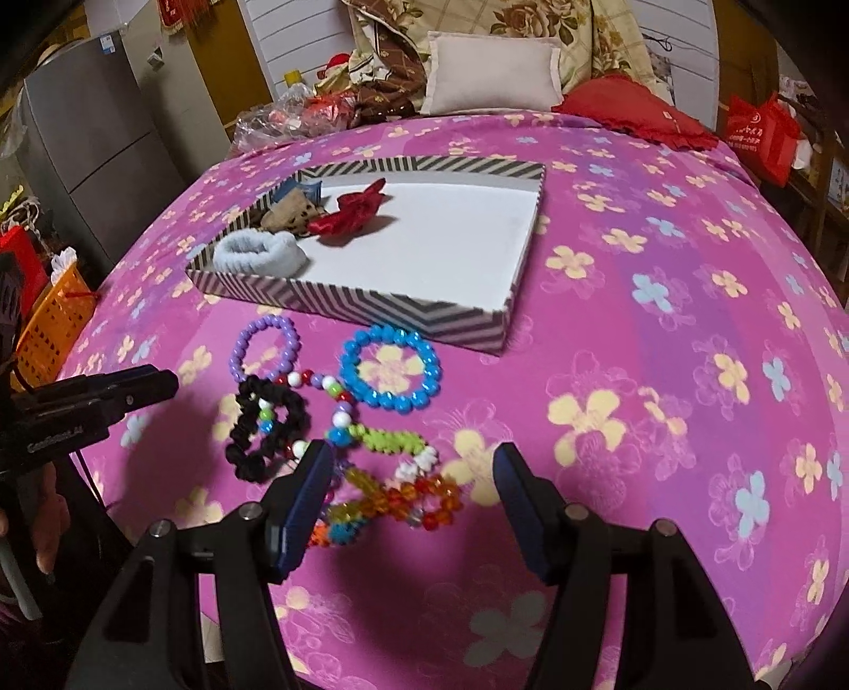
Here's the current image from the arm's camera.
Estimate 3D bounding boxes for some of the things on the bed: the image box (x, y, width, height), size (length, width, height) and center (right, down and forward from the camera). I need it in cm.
- multicolored bead bracelet: [278, 369, 78, 78], [7.3, 2.5, 1.7], [-5.8, 3.0, 17.8] cm

